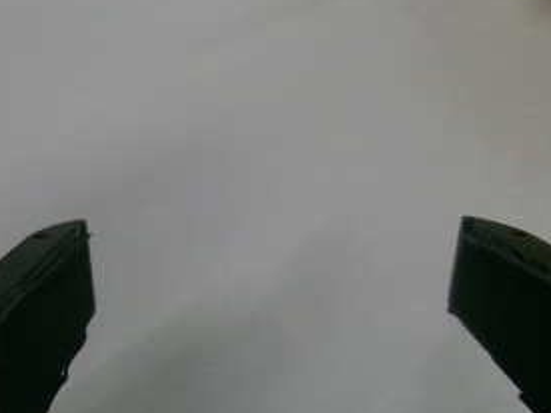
The camera is separated from pixel (415, 137) by 205 millimetres.
Along the camera's viewing axis, pixel (423, 179) is 189 millimetres out.
The distance from pixel (423, 179) to pixel (383, 289) is 58 millimetres.
The camera is separated from pixel (91, 135) by 180 millimetres.
